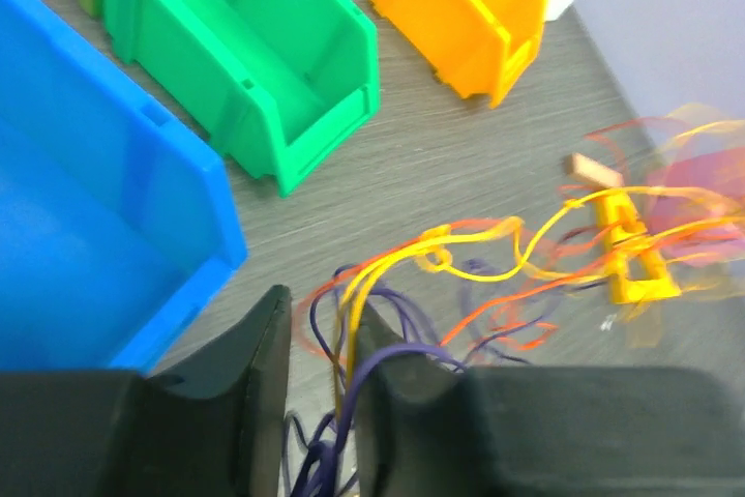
Give the along-axis distance from the fingertip plane to the orange bin near (474, 36). (in centimetres) No need to be exact. Just the number. 32
Does the TCP fall short of the blue bin near (66, 242) after 4 cm along its heading? Reply YES or NO. YES.
From the jaws, how far left or right is the orange bin near (474, 36) (centimetres)? No need to be exact. Just the number. Count left as positive. -14
Should the end effector go left or right so it's aligned with the blue bin near (66, 242)? left
